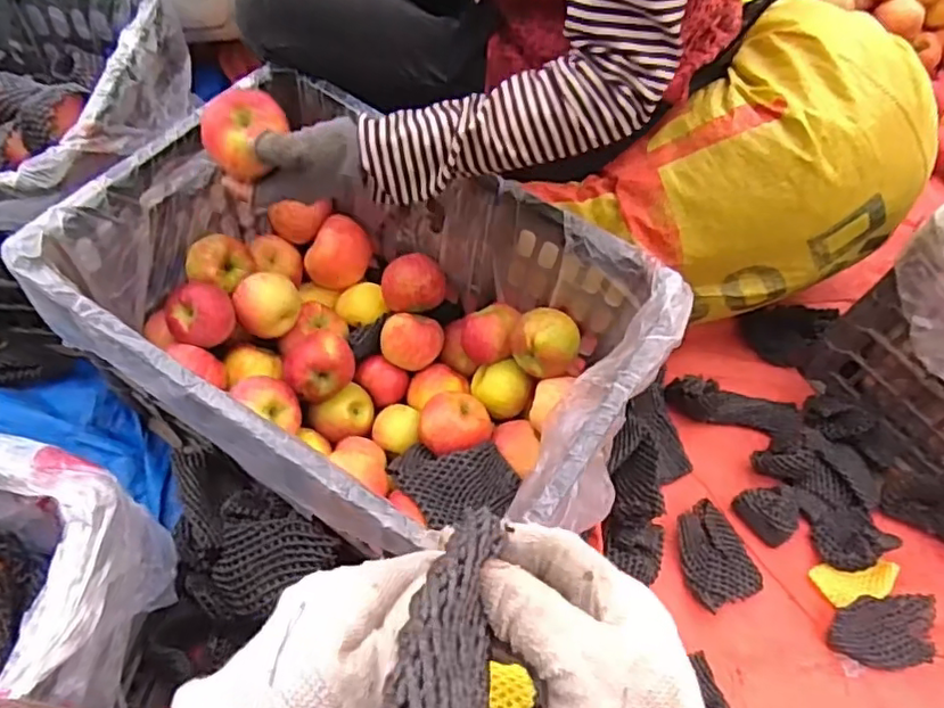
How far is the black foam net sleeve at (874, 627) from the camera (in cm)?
73.8
